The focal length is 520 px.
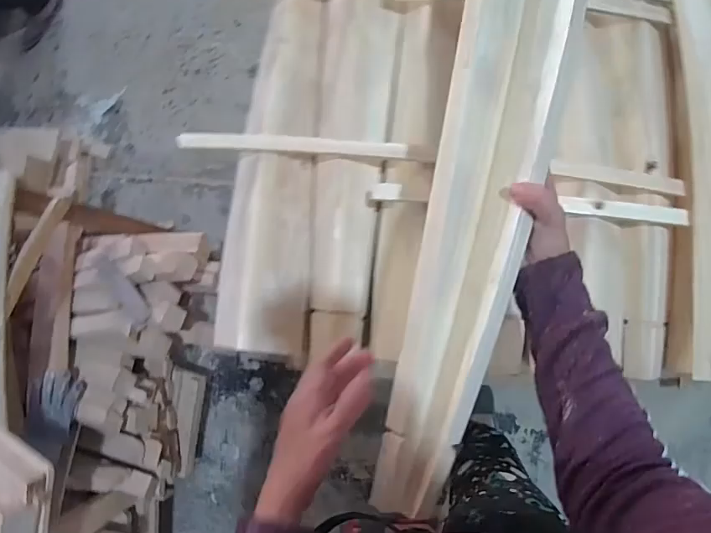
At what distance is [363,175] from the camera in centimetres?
66.9

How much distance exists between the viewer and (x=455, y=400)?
41.8cm

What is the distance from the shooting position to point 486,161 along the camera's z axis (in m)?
0.436

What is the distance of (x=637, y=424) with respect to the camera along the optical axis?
345 millimetres

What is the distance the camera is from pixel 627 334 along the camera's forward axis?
2.019 feet

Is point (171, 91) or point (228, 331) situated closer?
point (228, 331)

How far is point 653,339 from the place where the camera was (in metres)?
0.593

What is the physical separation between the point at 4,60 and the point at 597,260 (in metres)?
2.106

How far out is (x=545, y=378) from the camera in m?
0.397

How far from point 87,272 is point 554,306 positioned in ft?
2.905

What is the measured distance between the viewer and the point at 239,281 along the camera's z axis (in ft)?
2.195

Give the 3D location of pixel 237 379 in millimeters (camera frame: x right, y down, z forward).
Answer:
(-326, 306, 1372)

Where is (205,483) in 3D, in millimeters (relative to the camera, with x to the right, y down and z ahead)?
(-439, 620, 1357)

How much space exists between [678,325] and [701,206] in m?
0.172

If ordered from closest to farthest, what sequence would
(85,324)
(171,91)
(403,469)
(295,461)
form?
(295,461) → (403,469) → (85,324) → (171,91)

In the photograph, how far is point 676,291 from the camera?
60.6cm

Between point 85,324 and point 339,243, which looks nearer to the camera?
point 339,243

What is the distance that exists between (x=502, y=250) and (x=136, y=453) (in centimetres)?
81.6

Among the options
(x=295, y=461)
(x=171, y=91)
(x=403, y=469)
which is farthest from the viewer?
(x=171, y=91)

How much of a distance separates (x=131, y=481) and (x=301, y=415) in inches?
26.85

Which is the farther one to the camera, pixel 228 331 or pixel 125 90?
pixel 125 90

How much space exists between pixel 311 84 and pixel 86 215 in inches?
20.85

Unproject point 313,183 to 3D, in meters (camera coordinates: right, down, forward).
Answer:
(-0.057, -0.113, 0.701)
